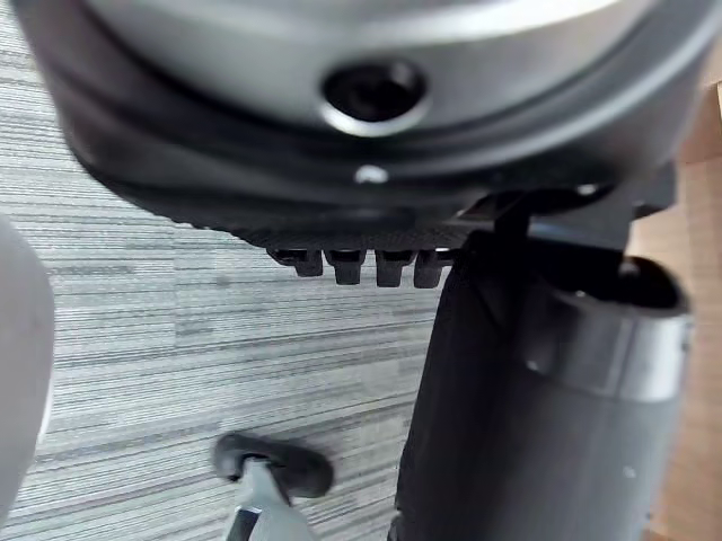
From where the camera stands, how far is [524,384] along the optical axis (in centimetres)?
4.7

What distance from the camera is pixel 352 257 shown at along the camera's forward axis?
0.122m

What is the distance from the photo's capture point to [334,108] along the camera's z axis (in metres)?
0.044

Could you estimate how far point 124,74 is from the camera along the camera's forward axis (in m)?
0.040

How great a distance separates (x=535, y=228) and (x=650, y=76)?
0.022m

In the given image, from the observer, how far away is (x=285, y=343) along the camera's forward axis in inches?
22.05

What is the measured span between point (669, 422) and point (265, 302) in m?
0.545

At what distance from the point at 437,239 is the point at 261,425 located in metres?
0.552

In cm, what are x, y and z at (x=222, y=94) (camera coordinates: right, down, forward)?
(-1.9, -2.5, 4.2)

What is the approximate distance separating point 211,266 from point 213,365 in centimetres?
14.9

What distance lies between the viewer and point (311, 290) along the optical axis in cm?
57.9

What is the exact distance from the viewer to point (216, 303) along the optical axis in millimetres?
514

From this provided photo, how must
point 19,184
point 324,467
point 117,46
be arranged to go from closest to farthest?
point 117,46 < point 19,184 < point 324,467

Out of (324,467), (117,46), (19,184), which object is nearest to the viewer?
(117,46)

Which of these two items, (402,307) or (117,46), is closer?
(117,46)

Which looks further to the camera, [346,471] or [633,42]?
[346,471]

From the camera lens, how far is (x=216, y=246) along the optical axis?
514 mm

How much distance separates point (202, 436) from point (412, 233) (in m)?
0.553

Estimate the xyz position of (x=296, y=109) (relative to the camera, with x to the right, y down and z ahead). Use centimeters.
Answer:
(-1.0, -2.3, 4.3)

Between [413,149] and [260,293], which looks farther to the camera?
[260,293]

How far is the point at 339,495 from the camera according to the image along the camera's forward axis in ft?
1.953

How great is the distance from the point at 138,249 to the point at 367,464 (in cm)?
51.5

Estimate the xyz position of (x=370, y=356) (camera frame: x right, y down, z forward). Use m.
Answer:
(-0.011, 0.121, 0.634)
